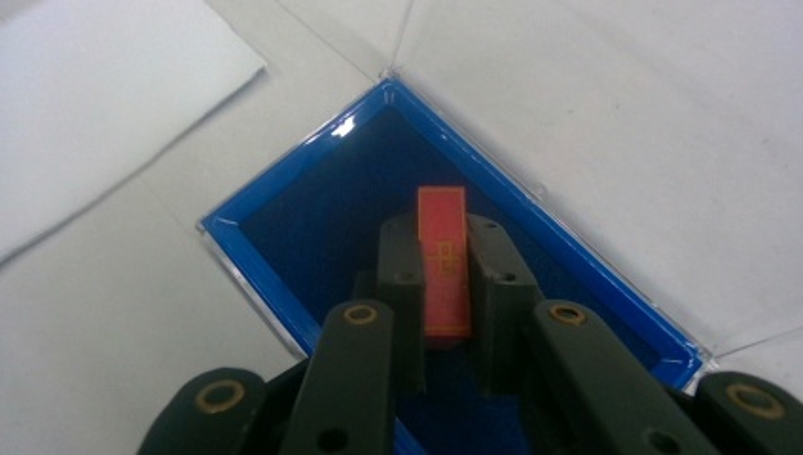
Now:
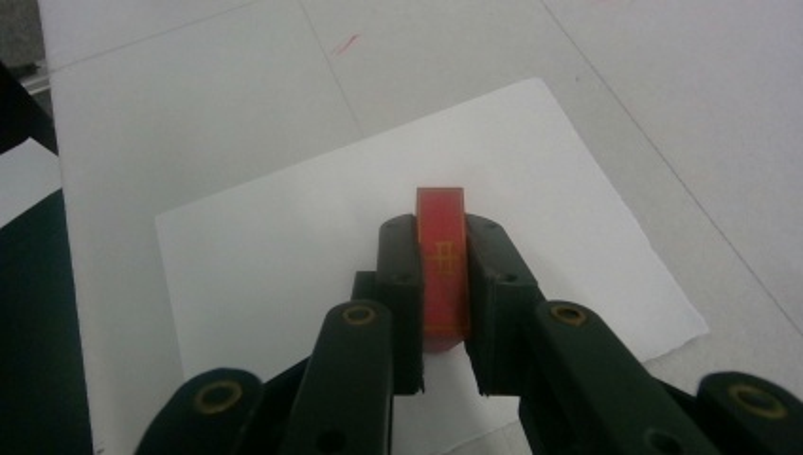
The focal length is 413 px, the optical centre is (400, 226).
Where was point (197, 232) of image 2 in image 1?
out of view
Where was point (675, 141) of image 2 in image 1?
out of view
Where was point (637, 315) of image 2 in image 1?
[227, 75]
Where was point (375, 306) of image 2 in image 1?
on the gripper
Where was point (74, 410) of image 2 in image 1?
out of view
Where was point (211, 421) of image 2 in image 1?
on the gripper
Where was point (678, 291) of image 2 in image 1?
[255, 51]
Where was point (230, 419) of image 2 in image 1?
on the gripper
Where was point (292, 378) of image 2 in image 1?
on the gripper
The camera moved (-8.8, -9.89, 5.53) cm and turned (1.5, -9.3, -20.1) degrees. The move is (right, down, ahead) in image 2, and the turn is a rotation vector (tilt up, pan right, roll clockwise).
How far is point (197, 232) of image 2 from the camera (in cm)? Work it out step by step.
Match in image 1: out of view, so can't triangulate
Depth ≈ 13.8 cm
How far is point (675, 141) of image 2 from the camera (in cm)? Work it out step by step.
Match in image 1: out of view, so can't triangulate
Depth ≈ 14.4 cm
